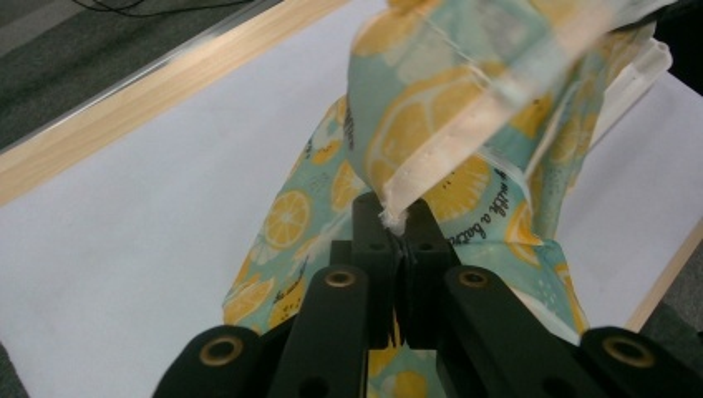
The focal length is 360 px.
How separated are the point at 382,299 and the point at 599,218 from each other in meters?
0.43

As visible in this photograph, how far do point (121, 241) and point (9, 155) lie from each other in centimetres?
17.5

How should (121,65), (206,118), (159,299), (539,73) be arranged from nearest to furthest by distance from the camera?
(539,73), (159,299), (206,118), (121,65)

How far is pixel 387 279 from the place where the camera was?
0.08 metres

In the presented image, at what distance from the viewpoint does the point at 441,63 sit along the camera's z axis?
0.282ft

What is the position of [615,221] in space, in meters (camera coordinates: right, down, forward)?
(0.303, 0.025, 0.409)

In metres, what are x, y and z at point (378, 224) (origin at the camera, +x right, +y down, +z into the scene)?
(0.007, 0.006, 0.091)

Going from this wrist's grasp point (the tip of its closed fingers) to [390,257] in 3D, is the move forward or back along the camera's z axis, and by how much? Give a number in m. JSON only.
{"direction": "back", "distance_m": 0.034}

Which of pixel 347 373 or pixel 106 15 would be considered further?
pixel 106 15

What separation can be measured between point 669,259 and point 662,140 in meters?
0.16

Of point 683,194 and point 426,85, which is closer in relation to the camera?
point 426,85

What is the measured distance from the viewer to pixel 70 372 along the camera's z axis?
0.31m

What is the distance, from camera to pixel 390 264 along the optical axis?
8.0 cm

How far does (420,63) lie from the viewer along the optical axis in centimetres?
8.9

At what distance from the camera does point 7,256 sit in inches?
13.32

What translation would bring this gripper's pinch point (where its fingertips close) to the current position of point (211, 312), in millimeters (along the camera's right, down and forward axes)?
(-142, 99, 224)

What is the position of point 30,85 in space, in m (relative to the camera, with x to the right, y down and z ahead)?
(-1.018, -0.361, 1.133)

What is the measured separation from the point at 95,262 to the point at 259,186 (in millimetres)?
171

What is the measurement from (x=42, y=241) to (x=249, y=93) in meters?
0.26

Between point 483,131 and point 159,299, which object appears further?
point 159,299

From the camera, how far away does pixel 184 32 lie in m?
1.26

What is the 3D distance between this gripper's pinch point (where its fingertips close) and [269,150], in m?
0.31

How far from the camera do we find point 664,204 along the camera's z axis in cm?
42.3

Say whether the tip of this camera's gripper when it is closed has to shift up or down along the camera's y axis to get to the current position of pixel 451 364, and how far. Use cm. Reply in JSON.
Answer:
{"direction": "down", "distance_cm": 2.4}

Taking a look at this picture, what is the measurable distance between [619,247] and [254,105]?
44.4 centimetres

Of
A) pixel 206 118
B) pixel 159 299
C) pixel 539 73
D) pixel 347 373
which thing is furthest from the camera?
pixel 206 118

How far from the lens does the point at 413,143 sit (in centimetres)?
8.7
